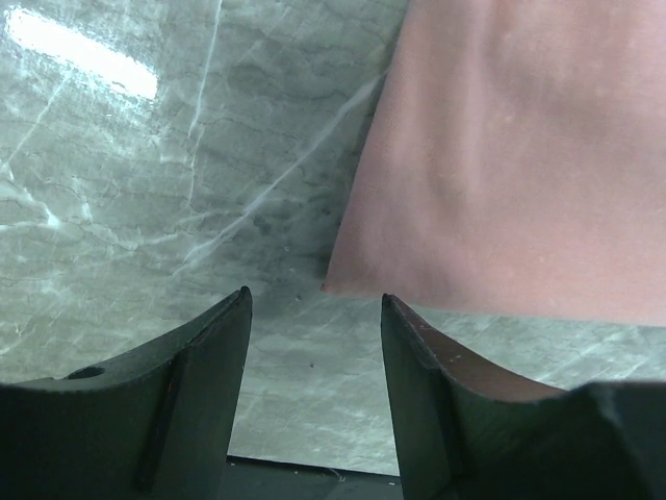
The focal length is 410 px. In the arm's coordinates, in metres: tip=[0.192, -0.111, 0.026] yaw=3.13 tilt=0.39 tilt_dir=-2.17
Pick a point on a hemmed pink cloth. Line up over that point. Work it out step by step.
Hemmed pink cloth: pixel (510, 188)
Spot straight below the gripper: (306, 269)
Error right in the picture ≈ 0.083 m
Error up in the picture ≈ 0.030 m
Picture right, in the arm's axes = (cos(yaw), sin(yaw)) = (cos(3.13), sin(3.13)) = (-1.000, 0.012)
Picture up, in the arm's axes = (-sin(yaw), cos(yaw)) = (-0.012, -1.000)
Move = error right × picture right + error up × picture up = 0.083 × (-1.000, 0.012) + 0.030 × (-0.012, -1.000) = (-0.083, -0.029) m
New position = tip + move = (0.192, -0.111) + (-0.083, -0.029) = (0.109, -0.140) m
Distance to move = √((-0.083)² + (-0.029)²) = 0.088 m
Lined up before moving (within 0.02 m)? 0.088 ≥ 0.02, so no
